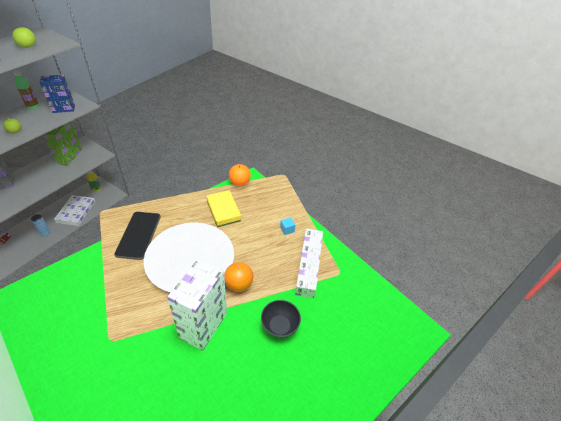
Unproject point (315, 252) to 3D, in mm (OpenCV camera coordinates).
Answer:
(91, 109, 971)

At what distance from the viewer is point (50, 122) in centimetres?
181.3

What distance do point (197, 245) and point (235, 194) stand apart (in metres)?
0.22

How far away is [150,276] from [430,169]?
7.761 feet

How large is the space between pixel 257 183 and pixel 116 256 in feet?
1.51

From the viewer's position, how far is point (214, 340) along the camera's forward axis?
83.6 cm

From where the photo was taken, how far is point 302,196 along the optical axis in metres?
2.49

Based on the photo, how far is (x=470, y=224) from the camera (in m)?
2.40

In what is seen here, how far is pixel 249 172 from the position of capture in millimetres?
1163

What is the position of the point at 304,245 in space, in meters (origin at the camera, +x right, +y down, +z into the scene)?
(0.063, 0.090, 0.986)

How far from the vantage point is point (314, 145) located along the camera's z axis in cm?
288.0

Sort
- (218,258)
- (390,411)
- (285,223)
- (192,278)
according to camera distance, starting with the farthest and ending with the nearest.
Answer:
(390,411) → (285,223) → (218,258) → (192,278)

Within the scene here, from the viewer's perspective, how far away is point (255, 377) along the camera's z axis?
78.7 centimetres

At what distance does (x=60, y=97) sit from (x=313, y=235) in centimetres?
153.1

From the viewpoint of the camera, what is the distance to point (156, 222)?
105.1 centimetres

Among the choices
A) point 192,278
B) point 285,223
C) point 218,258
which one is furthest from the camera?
point 285,223

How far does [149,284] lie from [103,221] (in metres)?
0.26

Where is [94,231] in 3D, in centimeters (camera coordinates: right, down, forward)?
(-107.1, 11.9, 217.9)

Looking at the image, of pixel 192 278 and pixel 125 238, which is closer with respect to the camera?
pixel 192 278

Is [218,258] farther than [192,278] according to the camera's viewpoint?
Yes

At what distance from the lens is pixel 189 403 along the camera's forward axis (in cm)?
74.4

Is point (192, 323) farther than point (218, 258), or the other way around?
point (218, 258)

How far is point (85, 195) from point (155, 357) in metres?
1.87
